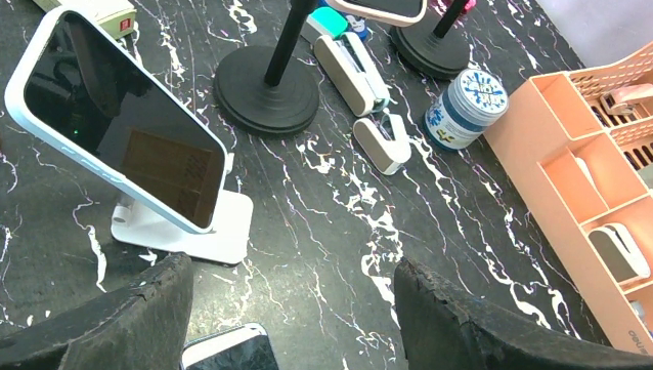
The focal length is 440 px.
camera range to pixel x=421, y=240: 18 inches
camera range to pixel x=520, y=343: 3 inches
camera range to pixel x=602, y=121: 26 inches
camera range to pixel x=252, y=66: 18 inches
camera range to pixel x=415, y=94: 22 inches
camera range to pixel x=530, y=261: 20 inches
